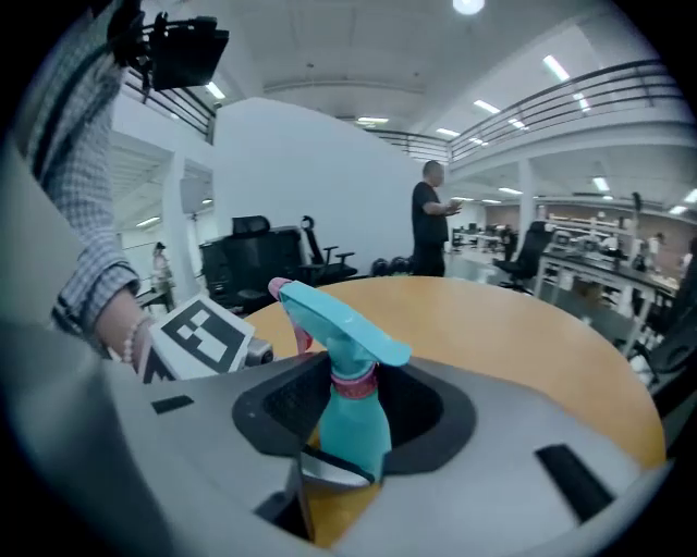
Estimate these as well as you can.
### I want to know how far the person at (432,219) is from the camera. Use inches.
52.9

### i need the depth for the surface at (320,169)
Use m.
2.410

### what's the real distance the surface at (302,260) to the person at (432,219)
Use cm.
165.7

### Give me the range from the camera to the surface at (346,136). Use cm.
236.4

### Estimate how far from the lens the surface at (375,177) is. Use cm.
264.5

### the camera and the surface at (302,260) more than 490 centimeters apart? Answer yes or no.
No

